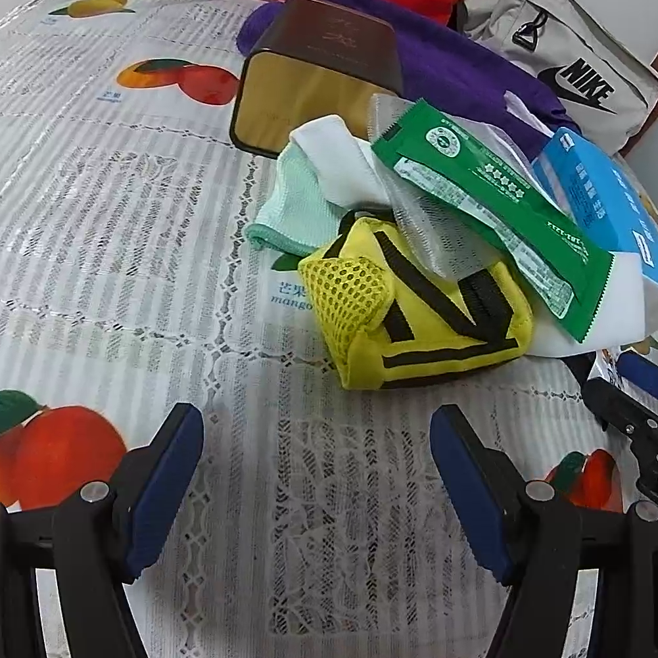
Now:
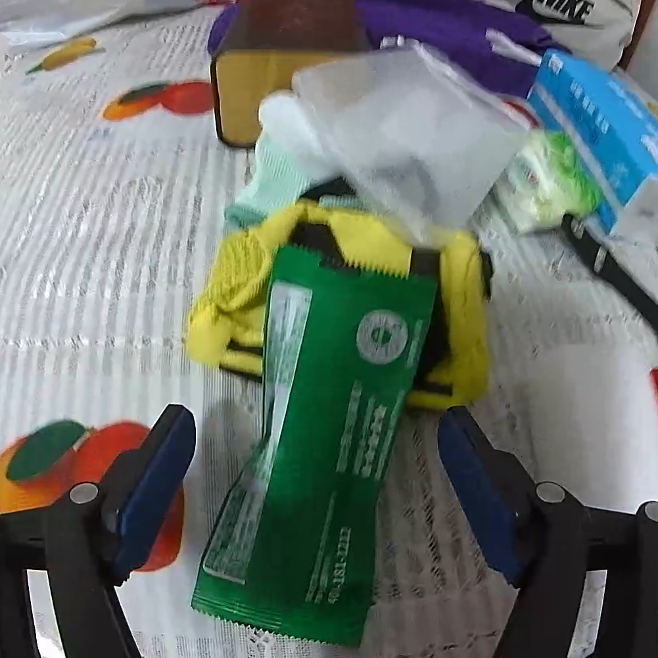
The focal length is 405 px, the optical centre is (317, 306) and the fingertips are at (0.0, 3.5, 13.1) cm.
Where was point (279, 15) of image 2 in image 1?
[322, 26]
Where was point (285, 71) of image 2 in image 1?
[324, 88]
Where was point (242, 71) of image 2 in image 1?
[275, 74]
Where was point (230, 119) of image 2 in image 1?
[246, 118]
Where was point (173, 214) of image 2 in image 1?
[167, 200]
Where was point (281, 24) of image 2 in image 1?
[323, 36]
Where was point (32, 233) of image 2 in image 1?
[19, 181]
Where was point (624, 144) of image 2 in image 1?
[615, 234]
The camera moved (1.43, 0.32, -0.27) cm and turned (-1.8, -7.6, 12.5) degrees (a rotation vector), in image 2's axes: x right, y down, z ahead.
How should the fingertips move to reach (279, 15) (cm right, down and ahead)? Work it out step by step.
Same point in image 1: (322, 26)
Lens distortion: noticeable, but triangulation still works here
Corrected for the turn = (322, 26) rotated by (1.8, 7.6, -12.5) degrees = (312, 7)
Parallax in x = 312 - 279 = 33 px
Pixels from centre = 312 - 317 = -5 px
Depth = (focal length * move right - pixels from centre * move ahead) / parallax = (405 * 1.43 - (-5) * (-0.27)) / 33 = (579.15 - 1.35) / 33 = 577.8 / 33 = 17.5 cm
Right of the camera ≈ -2.0 cm
Down from the camera ≈ -15.6 cm
From the fingertips = (right, down, depth) - fingertips = (-2.0, -15.6, 17.5) - (0.0, 3.5, 13.1) = (-2.0, -19.1, 4.4) cm
Would the fingertips close on that exact spot? no
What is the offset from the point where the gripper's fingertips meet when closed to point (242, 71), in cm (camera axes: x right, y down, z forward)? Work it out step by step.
Same point in image 1: (275, 74)
Lens distortion: noticeable, but triangulation still works here
Corrected for the turn = (275, 74) rotated by (1.8, 7.6, -12.5) degrees = (277, 69)
Parallax in x = 277 - 242 = 35 px
Pixels from centre = 277 - 317 = -40 px
Depth = (focal length * move right - pixels from centre * move ahead) / parallax = (405 * 1.43 - (-40) * (-0.27)) / 35 = (579.15 - 10.8) / 35 = 568.35 / 35 = 16.2 cm
Right of the camera ≈ -3.4 cm
Down from the camera ≈ -10.8 cm
From the fingertips = (right, down, depth) - fingertips = (-3.4, -10.8, 16.2) - (0.0, 3.5, 13.1) = (-3.4, -14.3, 3.1) cm
Would the fingertips close on that exact spot? no
